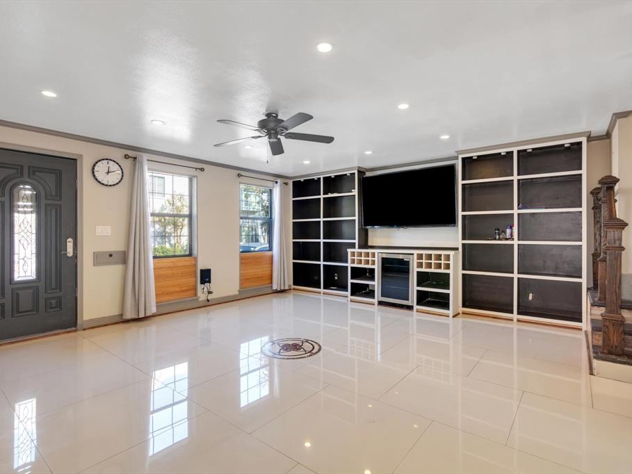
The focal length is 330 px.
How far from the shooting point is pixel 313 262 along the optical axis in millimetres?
7433

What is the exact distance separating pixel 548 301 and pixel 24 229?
7.26 m

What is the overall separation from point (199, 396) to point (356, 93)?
120 inches

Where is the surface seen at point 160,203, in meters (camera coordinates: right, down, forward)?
(-2.64, -0.56, 5.69)

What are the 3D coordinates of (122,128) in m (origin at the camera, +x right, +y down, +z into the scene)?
(-2.48, -1.39, 4.32)

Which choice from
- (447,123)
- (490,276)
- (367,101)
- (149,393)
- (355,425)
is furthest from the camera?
(490,276)

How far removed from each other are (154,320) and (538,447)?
5025 mm

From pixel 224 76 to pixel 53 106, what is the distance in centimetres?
212

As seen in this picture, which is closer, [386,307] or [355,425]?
[355,425]

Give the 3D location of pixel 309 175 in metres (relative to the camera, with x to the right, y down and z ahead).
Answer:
(-0.15, -1.40, 7.51)

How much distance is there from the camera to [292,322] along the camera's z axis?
16.2 feet

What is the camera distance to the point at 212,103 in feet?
11.3

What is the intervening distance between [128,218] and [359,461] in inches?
188

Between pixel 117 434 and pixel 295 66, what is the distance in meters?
2.96

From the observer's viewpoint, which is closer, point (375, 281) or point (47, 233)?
point (47, 233)

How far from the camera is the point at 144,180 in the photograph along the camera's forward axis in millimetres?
5188

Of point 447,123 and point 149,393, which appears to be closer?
point 149,393

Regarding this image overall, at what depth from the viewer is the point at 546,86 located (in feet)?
9.94

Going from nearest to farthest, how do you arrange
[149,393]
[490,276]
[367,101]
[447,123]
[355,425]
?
1. [355,425]
2. [149,393]
3. [367,101]
4. [447,123]
5. [490,276]

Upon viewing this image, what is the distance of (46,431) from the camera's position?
2.25 metres

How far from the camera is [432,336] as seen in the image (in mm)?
4228

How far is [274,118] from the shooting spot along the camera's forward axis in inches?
141

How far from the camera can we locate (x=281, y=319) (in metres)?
5.15
